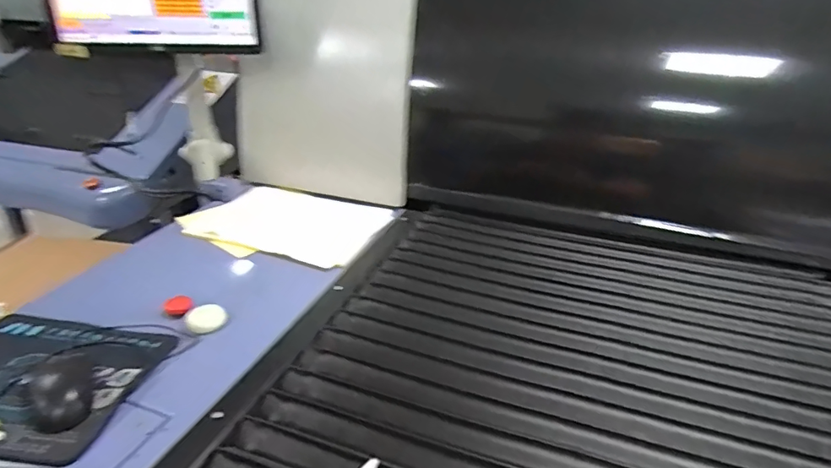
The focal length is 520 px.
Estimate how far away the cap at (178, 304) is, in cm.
77.0
